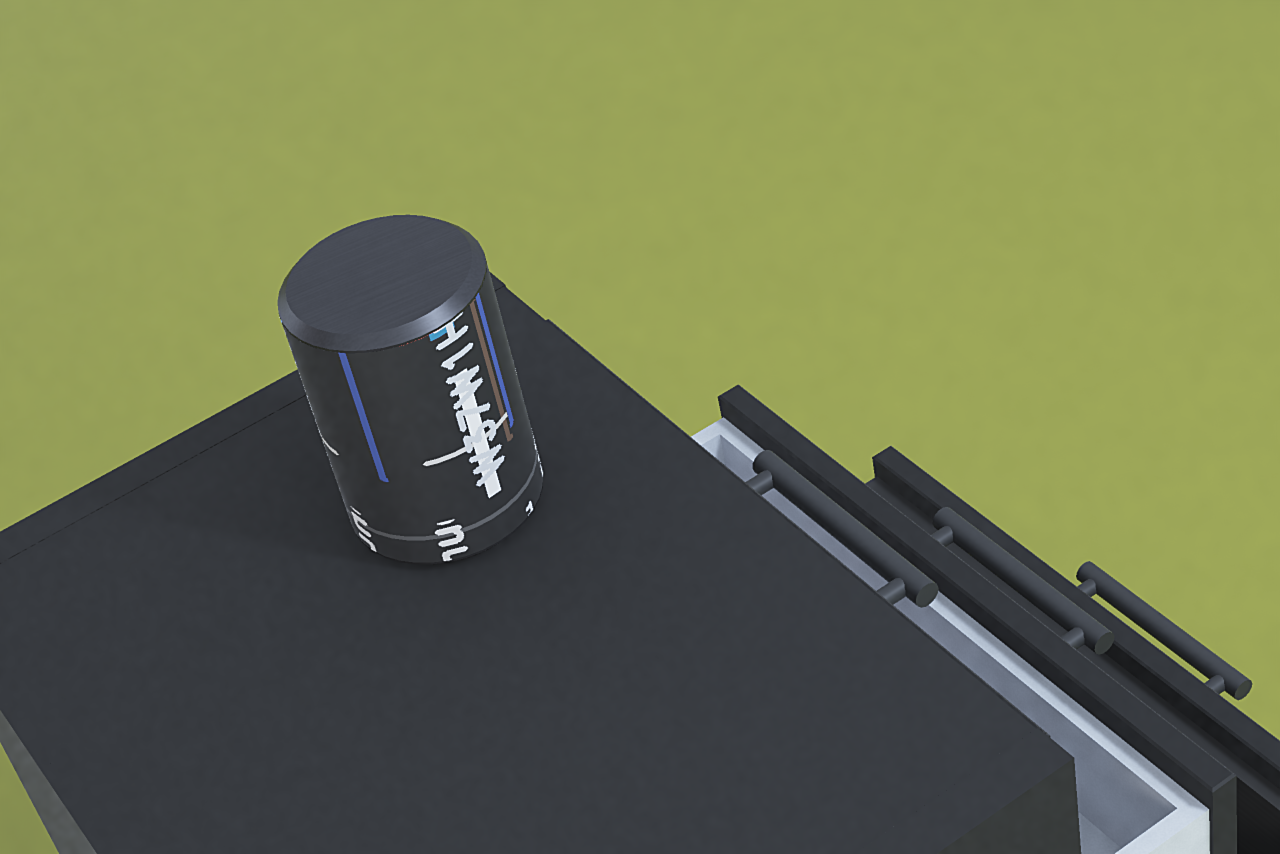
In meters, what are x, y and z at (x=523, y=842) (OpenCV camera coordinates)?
(-0.037, 0.134, 0.757)

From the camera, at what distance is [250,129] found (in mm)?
1980

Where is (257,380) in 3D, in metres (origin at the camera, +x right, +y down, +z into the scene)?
(-0.280, -0.034, 1.722)

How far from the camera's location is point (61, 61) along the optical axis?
211.9 cm

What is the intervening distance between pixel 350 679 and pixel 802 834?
7.03 inches

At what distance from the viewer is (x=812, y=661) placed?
794 mm

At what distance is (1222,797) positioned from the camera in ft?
2.845

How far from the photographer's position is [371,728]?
0.805 m

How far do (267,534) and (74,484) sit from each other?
82.1 cm

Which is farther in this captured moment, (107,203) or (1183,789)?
(107,203)

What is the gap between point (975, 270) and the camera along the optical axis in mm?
1676

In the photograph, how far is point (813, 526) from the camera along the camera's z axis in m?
1.033

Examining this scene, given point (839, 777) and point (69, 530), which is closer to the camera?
point (839, 777)

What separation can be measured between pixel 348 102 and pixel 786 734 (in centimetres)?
130.3

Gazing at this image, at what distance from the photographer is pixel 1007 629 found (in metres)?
0.938

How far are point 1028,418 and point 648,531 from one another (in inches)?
29.23

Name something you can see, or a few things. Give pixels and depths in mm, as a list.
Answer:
- can (413, 387): 801 mm
